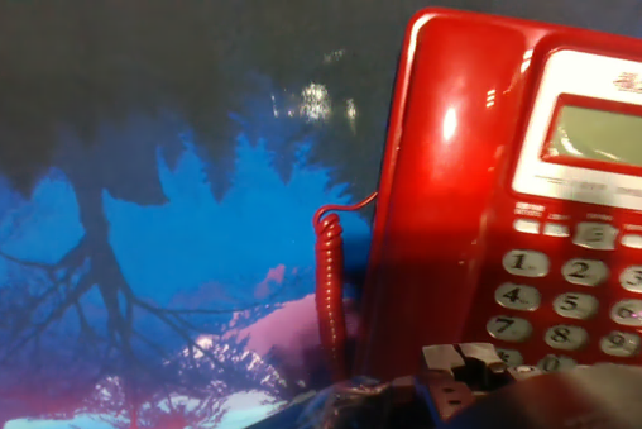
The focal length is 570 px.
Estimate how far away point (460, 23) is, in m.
0.26
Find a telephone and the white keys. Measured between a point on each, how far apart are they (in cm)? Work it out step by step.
Telephone: at (552, 217), depth ≈ 28.4 cm
White keys: at (574, 304), depth ≈ 29.7 cm
Offset in the image plane ≈ 4.7 cm
Depth offset = 29.7 - 28.4 = 1.3 cm
Straight-line distance = sqrt(offset in the image plane^2 + depth offset^2) = sqrt(4.7^2 + 1.3^2) = 4.9 cm
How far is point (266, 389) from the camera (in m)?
0.34
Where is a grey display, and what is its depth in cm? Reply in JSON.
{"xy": [624, 134], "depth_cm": 27.1}
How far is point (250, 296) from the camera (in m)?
0.33
